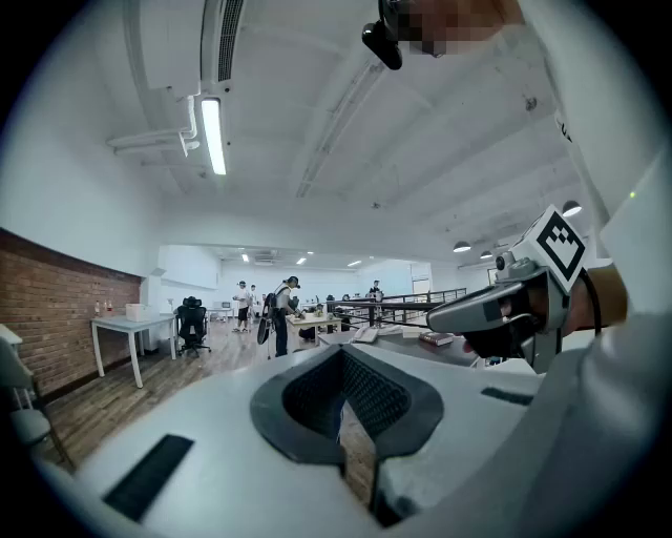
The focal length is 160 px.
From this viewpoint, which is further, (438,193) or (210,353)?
(438,193)

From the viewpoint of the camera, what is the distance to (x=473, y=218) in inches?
176.16

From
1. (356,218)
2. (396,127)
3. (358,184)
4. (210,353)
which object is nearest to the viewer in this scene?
(396,127)

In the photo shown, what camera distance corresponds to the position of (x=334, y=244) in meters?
3.876

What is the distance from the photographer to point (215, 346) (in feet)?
9.484

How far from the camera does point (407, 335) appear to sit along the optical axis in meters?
1.294

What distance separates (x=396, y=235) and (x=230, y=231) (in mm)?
4546

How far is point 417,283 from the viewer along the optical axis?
527.3 centimetres

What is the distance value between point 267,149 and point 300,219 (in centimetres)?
164.8

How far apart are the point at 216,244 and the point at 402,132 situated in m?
3.951

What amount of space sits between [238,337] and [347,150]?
5.164m

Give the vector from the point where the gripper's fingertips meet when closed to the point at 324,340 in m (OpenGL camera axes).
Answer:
(-0.121, -0.601, -1.237)

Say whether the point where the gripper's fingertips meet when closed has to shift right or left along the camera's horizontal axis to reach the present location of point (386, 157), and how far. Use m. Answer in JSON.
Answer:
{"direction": "right", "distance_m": 0.956}

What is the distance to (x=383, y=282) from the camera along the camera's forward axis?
5.438 meters

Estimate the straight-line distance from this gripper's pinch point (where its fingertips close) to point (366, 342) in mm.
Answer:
1267

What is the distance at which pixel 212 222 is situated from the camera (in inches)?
103.97

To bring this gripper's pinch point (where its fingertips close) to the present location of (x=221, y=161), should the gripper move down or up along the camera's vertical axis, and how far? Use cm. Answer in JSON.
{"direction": "up", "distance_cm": 149.2}

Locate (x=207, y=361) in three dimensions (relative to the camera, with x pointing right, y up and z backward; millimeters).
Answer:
(-2255, -1631, -2055)

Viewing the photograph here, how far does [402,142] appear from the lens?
2302mm

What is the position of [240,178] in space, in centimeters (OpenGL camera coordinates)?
(-197.4, 184.1, -270.3)

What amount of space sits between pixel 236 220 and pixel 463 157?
486.0 centimetres

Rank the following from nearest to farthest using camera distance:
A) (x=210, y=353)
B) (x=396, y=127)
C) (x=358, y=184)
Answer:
1. (x=396, y=127)
2. (x=210, y=353)
3. (x=358, y=184)

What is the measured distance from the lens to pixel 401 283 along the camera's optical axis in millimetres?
5297

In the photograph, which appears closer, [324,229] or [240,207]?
[240,207]

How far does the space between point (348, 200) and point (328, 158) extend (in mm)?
1662

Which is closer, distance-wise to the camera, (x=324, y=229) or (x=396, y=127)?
(x=396, y=127)

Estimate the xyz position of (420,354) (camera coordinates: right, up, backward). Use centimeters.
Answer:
(54.2, -56.8, -89.8)
